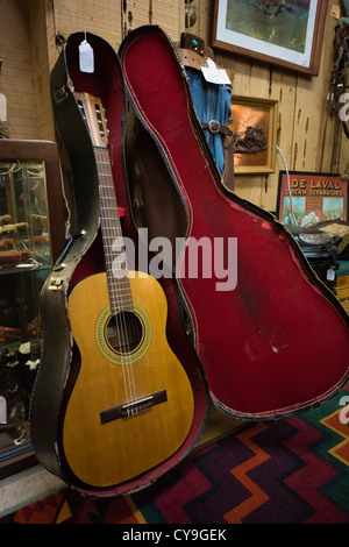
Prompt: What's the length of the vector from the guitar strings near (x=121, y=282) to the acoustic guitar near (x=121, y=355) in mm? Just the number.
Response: 180

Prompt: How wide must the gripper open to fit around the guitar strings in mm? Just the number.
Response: 47

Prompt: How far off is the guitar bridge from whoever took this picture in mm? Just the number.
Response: 950

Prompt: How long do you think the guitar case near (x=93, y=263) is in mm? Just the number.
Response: 1175

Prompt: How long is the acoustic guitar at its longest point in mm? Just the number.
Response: 922

